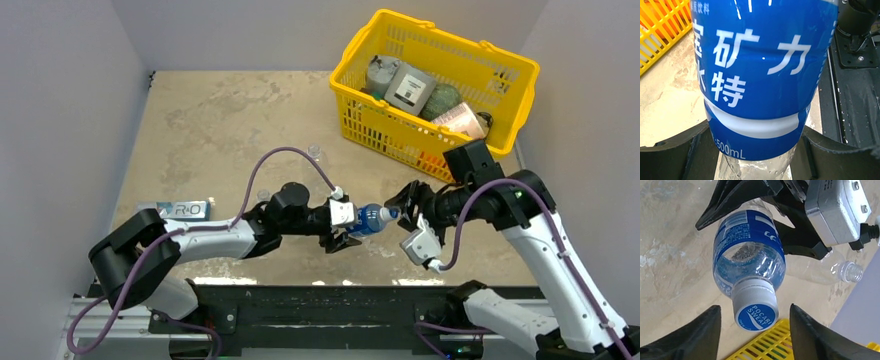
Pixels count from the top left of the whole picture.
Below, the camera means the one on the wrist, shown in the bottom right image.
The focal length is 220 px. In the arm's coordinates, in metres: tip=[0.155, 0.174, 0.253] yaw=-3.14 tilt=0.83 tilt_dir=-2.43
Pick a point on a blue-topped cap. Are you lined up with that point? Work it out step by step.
Blue-topped cap: at (755, 311)
Spot straight below the gripper: (754, 309)
Offset right in the picture: about -0.002 m
Offset up in the picture: about 0.001 m
Picture right, in the arm's axes = (cos(yaw), sin(yaw)) = (cos(-3.14), sin(-3.14)) = (-1.000, -0.002)
Picture up, in the arm's axes = (-sin(yaw), cos(yaw)) = (0.002, -1.000)
Move = offset right * picture right + offset up * picture up = -0.002 * (-1.000, -0.002) + 0.001 * (0.002, -1.000) = (0.002, -0.001) m
Goal = tip + move = (0.155, 0.174) + (0.002, -0.001) = (0.157, 0.173) m
Length of the move = sqrt(0.002^2 + (-0.001)^2) = 0.002 m
Lined up (within 0.02 m)? 0.002 < 0.02, so yes
